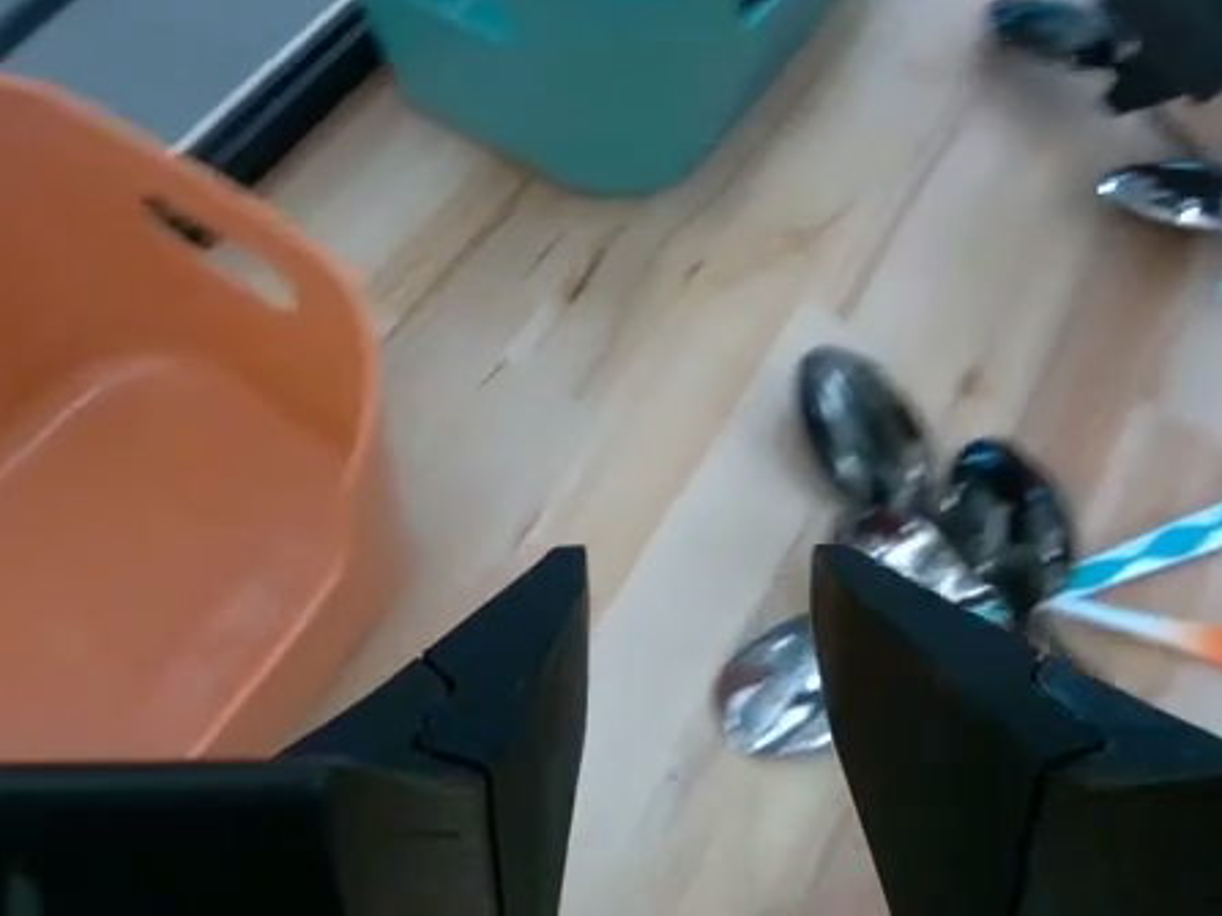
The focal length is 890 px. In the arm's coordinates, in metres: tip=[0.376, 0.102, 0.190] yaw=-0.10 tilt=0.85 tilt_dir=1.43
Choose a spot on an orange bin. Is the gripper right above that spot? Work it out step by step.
Orange bin: pixel (69, 520)
Where the gripper would land: (629, 787)
Error right in the picture ≈ -0.196 m
Error up in the picture ≈ 0.086 m
Picture right, in the arm's axes = (cos(yaw), sin(yaw)) = (cos(-0.10), sin(-0.10)) = (0.995, -0.100)
Picture up, in the arm's axes = (-sin(yaw), cos(yaw)) = (0.100, 0.995)
Move = error right × picture right + error up × picture up = -0.196 × (0.995, -0.100) + 0.086 × (0.100, 0.995) = (-0.186, 0.105) m
New position = tip + move = (0.376, 0.102) + (-0.186, 0.105) = (0.190, 0.207) m
Distance to move = √((-0.186)² + 0.105²) = 0.214 m
Lined up (within 0.02 m)? 0.214 ≥ 0.02, so no
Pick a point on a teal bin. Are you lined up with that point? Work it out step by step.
Teal bin: pixel (591, 45)
Where the gripper would land: (629, 787)
Error right in the picture ≈ -0.016 m
Error up in the picture ≈ 0.216 m
Picture right, in the arm's axes = (cos(yaw), sin(yaw)) = (cos(-0.10), sin(-0.10)) = (0.995, -0.100)
Picture up, in the arm's axes = (-sin(yaw), cos(yaw)) = (0.100, 0.995)
Move = error right × picture right + error up × picture up = -0.016 × (0.995, -0.100) + 0.216 × (0.100, 0.995) = (0.006, 0.217) m
New position = tip + move = (0.376, 0.102) + (0.006, 0.217) = (0.382, 0.319) m
Distance to move = √(0.006² + 0.217²) = 0.217 m
Lined up (within 0.02 m)? 0.217 ≥ 0.02, so no
